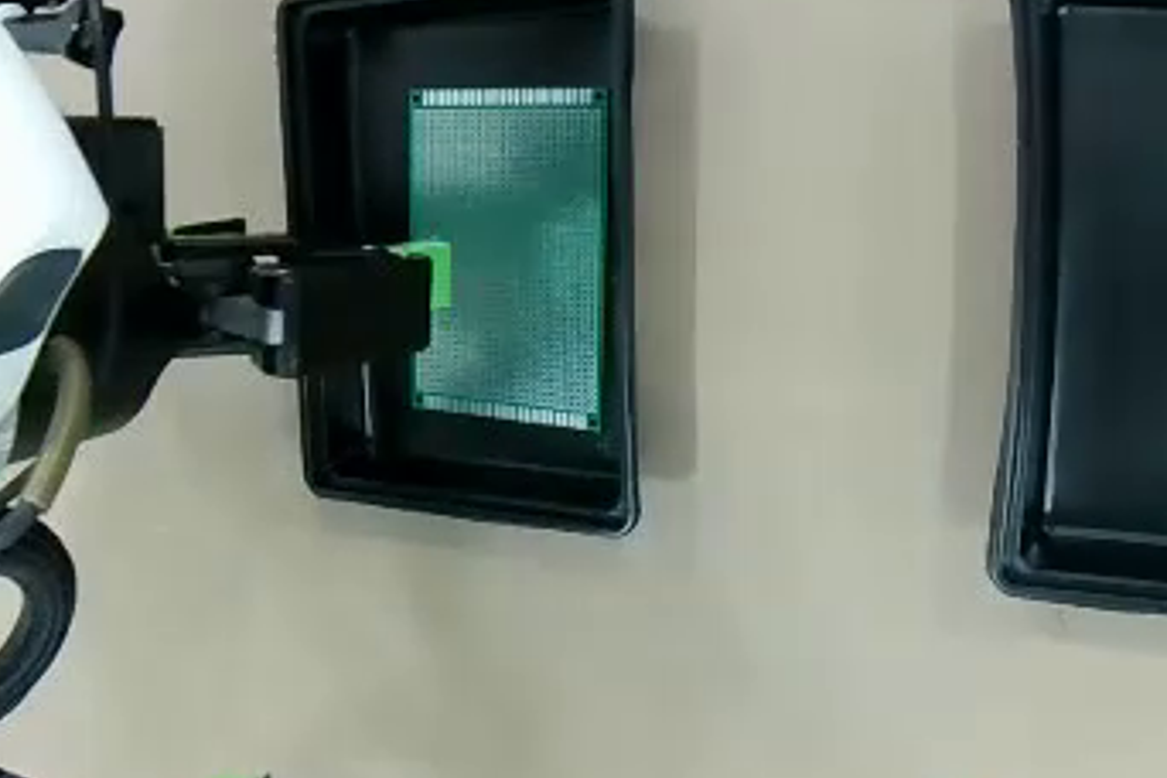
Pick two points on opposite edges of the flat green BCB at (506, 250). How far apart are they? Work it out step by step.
Physical size: about 12.0 cm
Edge pixels: (503, 419), (509, 88)
Size in the image = sqrt((509 - 503)^2 + (419 - 88)^2) = 331 px
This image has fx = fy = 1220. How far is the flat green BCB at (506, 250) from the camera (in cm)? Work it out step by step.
Distance = focal length * physical size / size in the image = 1220 * 12.0 / 331 = 44.2 cm
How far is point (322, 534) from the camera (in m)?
0.498
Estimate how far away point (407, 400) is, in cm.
46.4
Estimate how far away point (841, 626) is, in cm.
41.1
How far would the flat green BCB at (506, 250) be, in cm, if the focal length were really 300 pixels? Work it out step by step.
Distance = focal length * physical size / size in the image = 300 * 12.0 / 331 = 10.9 cm
